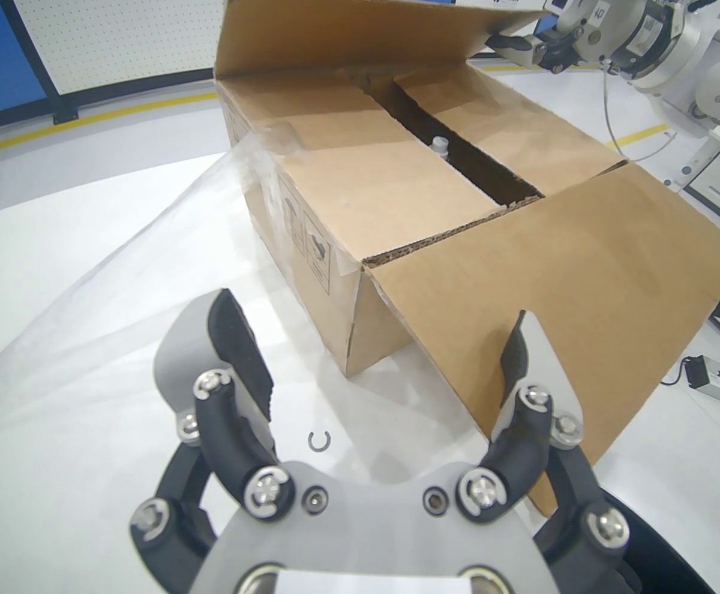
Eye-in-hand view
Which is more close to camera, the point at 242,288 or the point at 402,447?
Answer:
point at 402,447
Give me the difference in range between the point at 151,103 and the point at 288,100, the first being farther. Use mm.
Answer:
1506
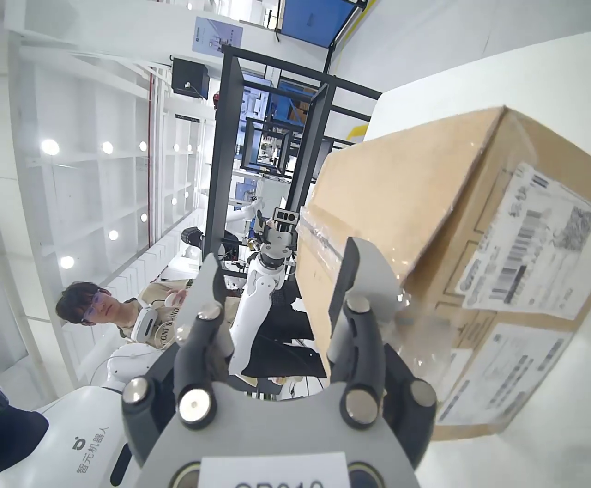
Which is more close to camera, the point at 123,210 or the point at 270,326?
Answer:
point at 270,326
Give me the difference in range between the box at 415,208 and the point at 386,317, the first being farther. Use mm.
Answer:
49
